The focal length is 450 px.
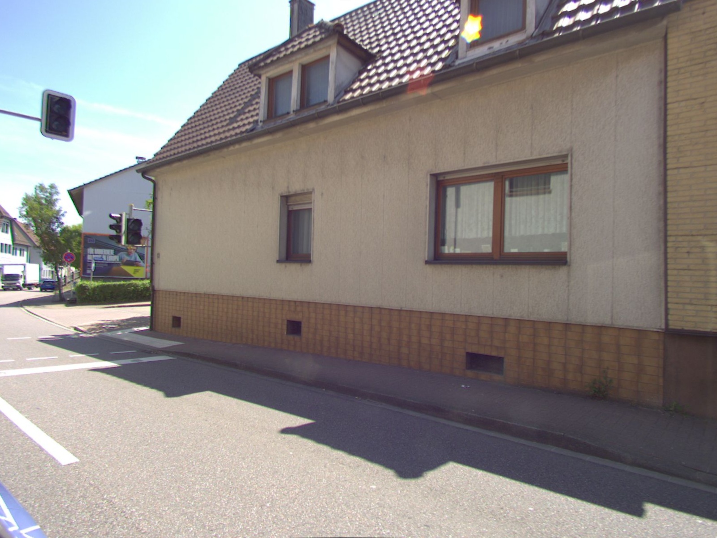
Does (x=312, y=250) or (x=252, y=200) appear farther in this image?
(x=252, y=200)

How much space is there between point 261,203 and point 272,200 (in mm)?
423

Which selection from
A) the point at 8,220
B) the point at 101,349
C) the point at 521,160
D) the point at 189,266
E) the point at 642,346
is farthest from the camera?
the point at 8,220

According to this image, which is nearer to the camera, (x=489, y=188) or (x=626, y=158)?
(x=626, y=158)

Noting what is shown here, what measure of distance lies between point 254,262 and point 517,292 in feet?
19.3

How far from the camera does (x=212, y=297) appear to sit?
36.2 ft

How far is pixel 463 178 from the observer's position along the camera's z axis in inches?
277

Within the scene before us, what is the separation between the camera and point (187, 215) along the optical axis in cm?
1179

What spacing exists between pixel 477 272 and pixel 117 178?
95.4ft

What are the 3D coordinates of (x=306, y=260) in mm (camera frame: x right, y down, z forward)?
(-1044, -160, 8875)

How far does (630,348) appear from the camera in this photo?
537 cm

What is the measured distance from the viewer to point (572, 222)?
5.78 meters

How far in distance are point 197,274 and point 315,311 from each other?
4350 millimetres

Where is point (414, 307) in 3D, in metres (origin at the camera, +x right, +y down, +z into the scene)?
(0.90, 0.61, 7.28)

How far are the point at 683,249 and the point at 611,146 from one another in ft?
4.73

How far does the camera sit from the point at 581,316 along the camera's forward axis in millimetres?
5680

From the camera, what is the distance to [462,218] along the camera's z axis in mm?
7416

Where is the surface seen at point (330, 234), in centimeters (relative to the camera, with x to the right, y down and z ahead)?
(-52, -64, 847)

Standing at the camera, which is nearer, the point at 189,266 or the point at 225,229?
the point at 225,229

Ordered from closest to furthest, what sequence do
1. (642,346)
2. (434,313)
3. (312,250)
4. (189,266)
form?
1. (642,346)
2. (434,313)
3. (312,250)
4. (189,266)

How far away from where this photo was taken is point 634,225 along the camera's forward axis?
534 centimetres

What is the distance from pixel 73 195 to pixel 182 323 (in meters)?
23.0

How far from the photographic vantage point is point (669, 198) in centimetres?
507
